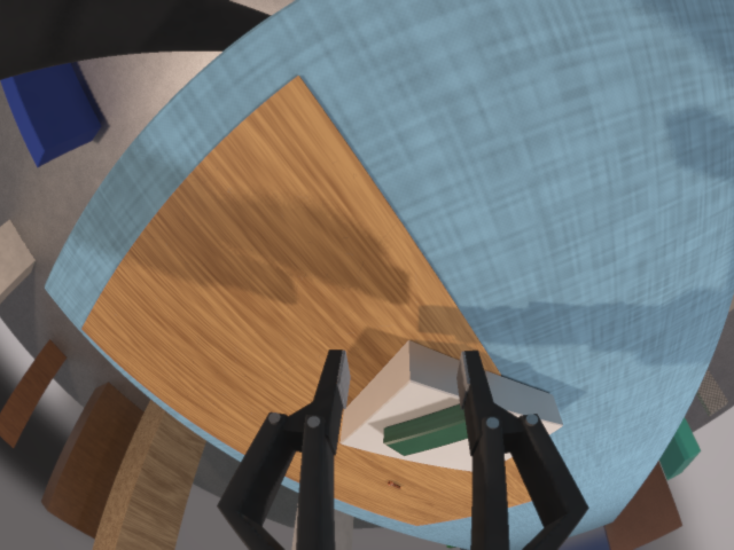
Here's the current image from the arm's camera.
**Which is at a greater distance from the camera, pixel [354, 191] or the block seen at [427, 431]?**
block seen at [427, 431]

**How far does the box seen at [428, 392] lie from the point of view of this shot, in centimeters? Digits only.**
16.4

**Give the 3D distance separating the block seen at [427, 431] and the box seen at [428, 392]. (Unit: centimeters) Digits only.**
2.6

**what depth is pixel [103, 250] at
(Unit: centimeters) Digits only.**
16.9

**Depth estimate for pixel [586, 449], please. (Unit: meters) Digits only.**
0.285

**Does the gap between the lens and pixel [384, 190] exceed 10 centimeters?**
yes

